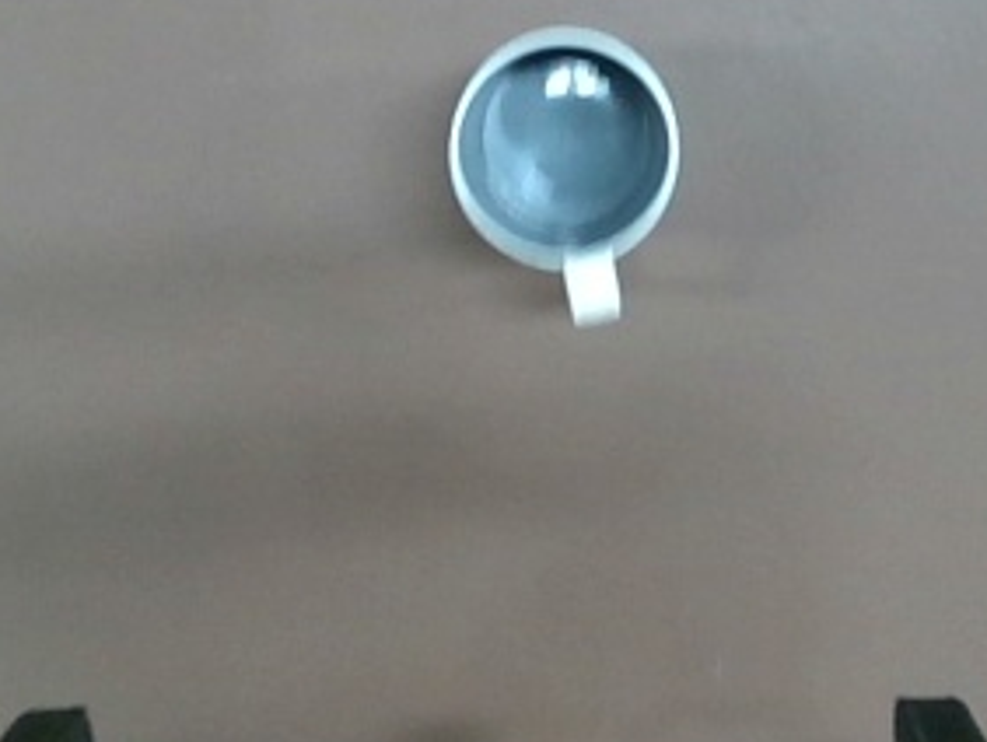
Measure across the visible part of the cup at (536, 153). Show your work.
Physical size: about 8.8 cm
Endpoints: (456, 117), (663, 211)
Size in pixels = sqrt((663 - 456)^2 + (211 - 117)^2) = 227 px
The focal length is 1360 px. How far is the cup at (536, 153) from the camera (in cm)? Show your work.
Distance = focal length * physical size / size in pixels = 1360 * 8.8 / 227 = 52.7 cm
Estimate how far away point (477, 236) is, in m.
0.588
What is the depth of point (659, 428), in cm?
59.6
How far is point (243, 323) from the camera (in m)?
0.593
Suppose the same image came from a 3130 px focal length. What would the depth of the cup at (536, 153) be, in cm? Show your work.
Distance = focal length * physical size / size in pixels = 3130 * 8.8 / 227 = 121.3 cm
